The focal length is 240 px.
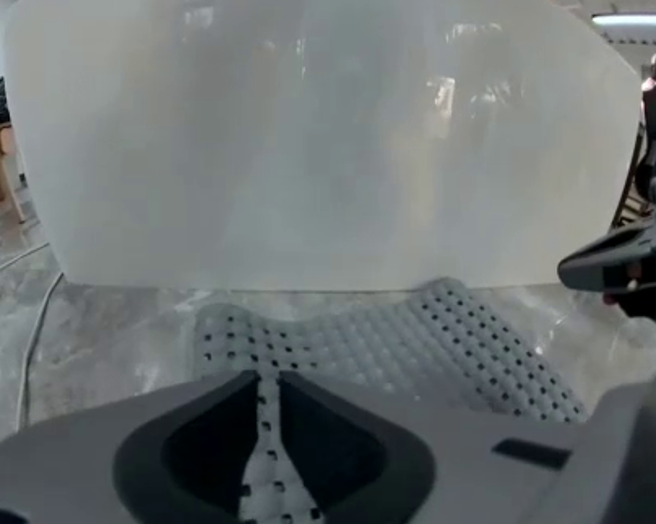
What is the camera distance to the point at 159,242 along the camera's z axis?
0.342 m

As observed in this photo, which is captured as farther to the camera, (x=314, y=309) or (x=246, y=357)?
(x=314, y=309)

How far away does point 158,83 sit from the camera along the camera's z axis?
0.223 m

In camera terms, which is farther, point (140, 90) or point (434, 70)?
point (434, 70)

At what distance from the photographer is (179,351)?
0.943ft

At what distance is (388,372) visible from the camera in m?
0.312

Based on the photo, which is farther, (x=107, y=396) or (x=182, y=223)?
(x=182, y=223)

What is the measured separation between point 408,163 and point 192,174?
31.4cm

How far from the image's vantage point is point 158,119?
248mm

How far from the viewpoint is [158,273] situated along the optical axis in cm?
37.0

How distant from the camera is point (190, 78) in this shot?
231 millimetres

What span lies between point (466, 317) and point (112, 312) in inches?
23.59

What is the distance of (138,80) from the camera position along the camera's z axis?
212mm

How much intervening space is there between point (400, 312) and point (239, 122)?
1.241 ft

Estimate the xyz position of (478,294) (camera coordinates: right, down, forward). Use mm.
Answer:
(310, 67, 484)

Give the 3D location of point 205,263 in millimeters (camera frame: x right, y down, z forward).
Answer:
(-204, 4, 376)

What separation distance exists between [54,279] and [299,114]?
2.021 ft

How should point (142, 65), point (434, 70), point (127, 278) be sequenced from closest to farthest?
point (142, 65)
point (434, 70)
point (127, 278)

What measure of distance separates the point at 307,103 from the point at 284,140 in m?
0.057

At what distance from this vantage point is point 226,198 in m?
0.328

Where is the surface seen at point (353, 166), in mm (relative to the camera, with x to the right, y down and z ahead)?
(39, -135, 337)

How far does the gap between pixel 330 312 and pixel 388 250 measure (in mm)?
143

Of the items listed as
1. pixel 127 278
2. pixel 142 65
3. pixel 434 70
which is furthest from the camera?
pixel 127 278
